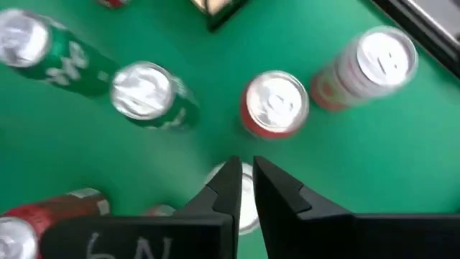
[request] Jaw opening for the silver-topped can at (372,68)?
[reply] 6 centimeters.
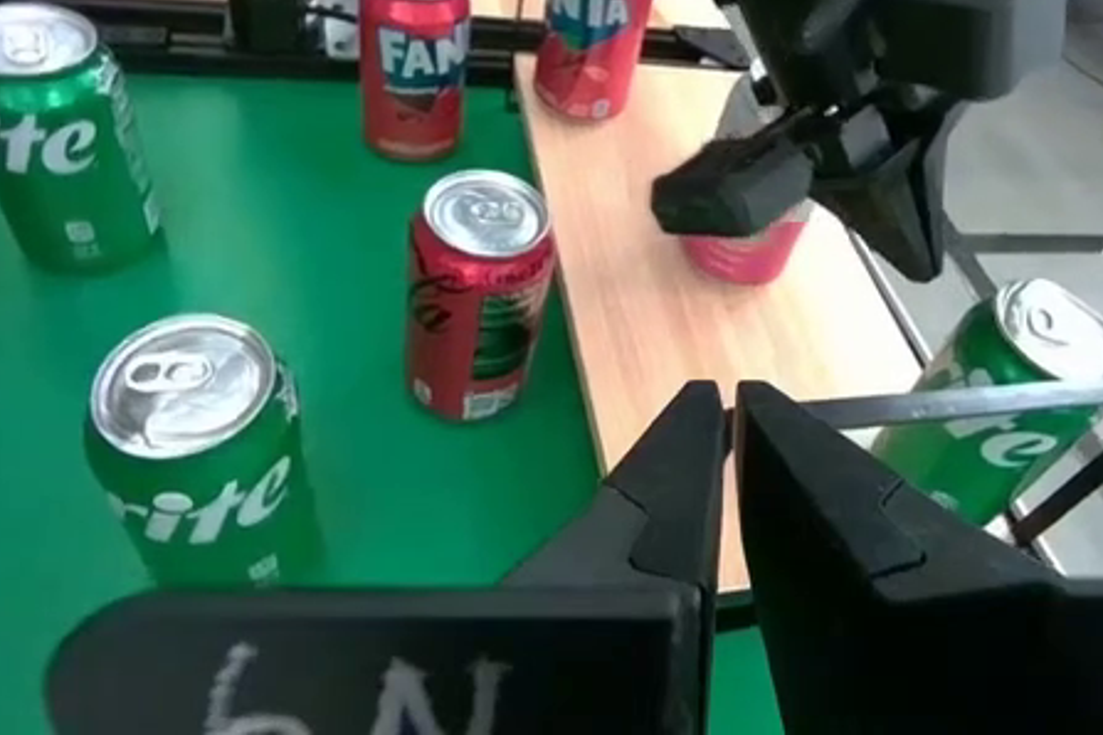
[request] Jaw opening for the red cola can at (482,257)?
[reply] 6 centimeters.
